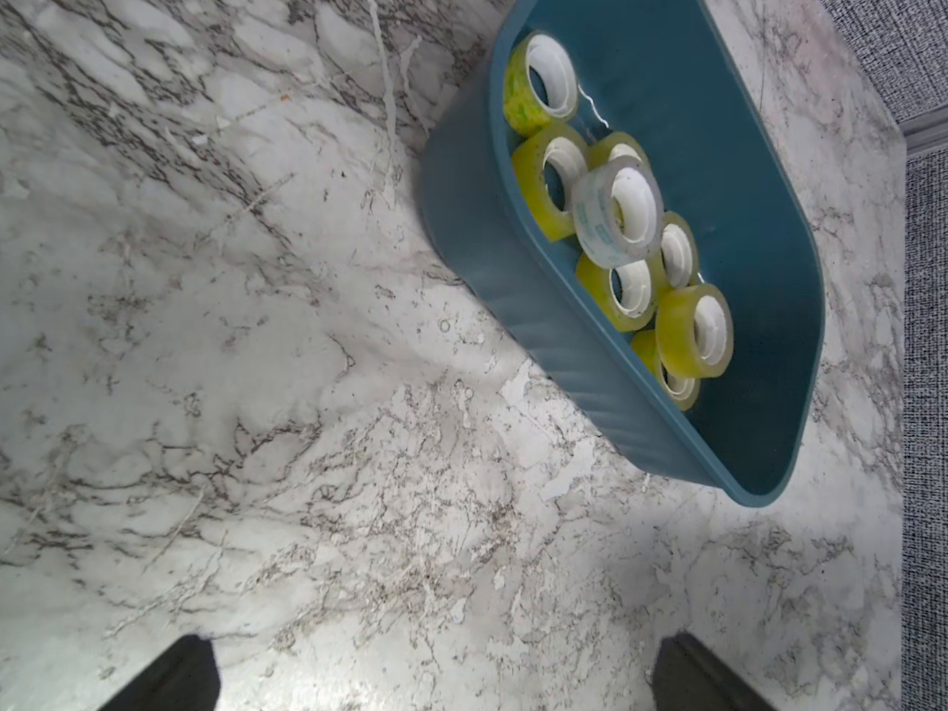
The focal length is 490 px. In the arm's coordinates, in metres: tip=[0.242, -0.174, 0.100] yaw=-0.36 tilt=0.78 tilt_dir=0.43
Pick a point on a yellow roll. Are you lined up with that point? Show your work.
Yellow roll: pixel (694, 326)
Spot straight below the gripper: (279, 549)
Offset right in the image ≈ 0.213 m
Offset up in the image ≈ 0.087 m
Image right, in the arm's axes = (cos(yaw), sin(yaw)) = (cos(-0.36), sin(-0.36)) = (0.936, -0.352)
Image up, in the arm's axes = (-sin(yaw), cos(yaw)) = (0.352, 0.936)
Move = offset right × image right + offset up × image up = 0.213 × (0.936, -0.352) + 0.087 × (0.352, 0.936) = (0.230, 0.006) m
Target = tip + move = (0.242, -0.174) + (0.230, 0.006) = (0.472, -0.168) m
Distance to move = √(0.230² + 0.006²) = 0.230 m
Lined up (within 0.02 m)? 0.230 ≥ 0.02, so no
